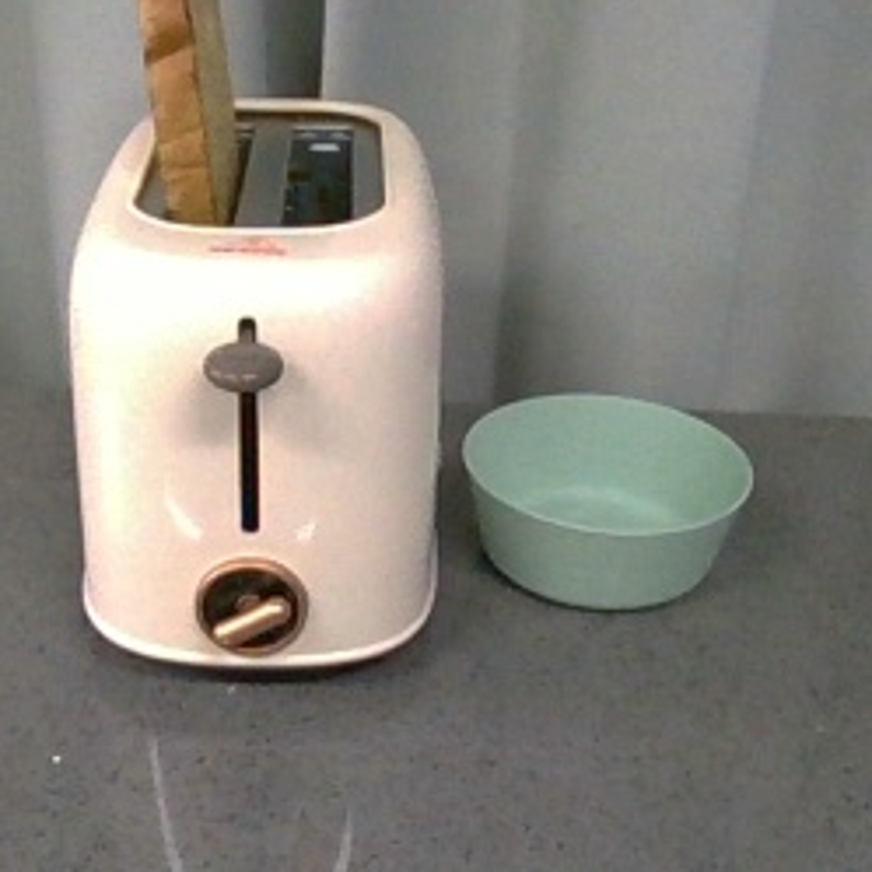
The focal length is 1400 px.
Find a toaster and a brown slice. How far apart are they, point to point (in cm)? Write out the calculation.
Toaster: pixel (250, 355), depth ≈ 43.1 cm
Brown slice: pixel (180, 29), depth ≈ 47.5 cm
Gap across the image ≈ 12.1 cm
Depth gap = 47.5 - 43.1 = 4.4 cm
Distance = √(gap across the image² + depth gap²) = √(12.1² + 4.4²) = 12.9 cm
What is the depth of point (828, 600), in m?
0.585
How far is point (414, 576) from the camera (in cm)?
51.4
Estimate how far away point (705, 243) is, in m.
0.681
